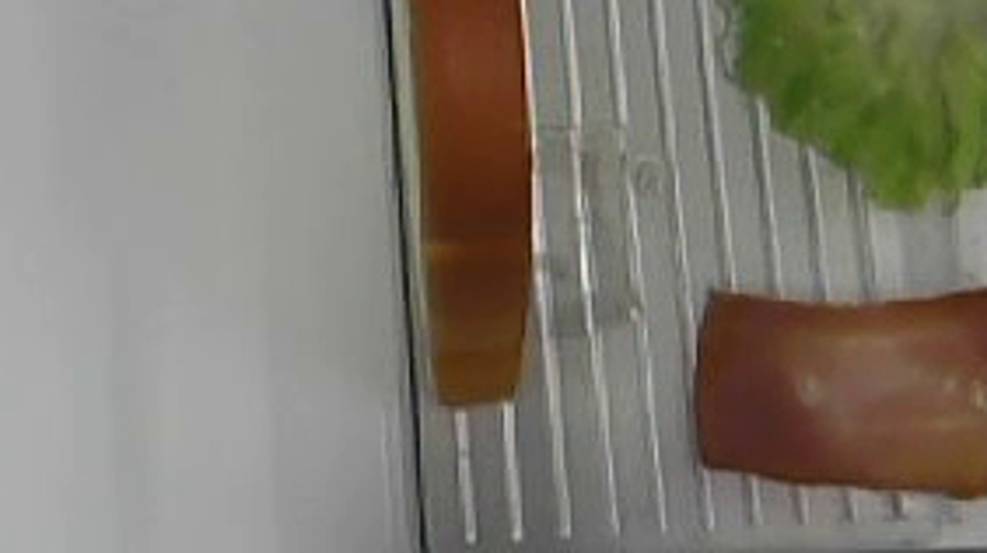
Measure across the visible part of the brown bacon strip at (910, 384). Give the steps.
Actual size ≈ 4.2 cm
Opposite edges: (910, 302), (910, 488)
Apparent size = 488 - 302 = 186 px
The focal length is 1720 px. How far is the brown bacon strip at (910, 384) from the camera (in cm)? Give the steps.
Distance = focal length · actual size / apparent size = 1720 · 4.2 / 186 = 38.8 cm
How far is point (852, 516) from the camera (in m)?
0.402
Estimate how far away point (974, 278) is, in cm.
41.2
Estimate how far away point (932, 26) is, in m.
0.385
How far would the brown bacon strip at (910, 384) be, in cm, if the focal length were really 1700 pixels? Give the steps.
Distance = focal length · actual size / apparent size = 1700 · 4.2 / 186 = 38.4 cm
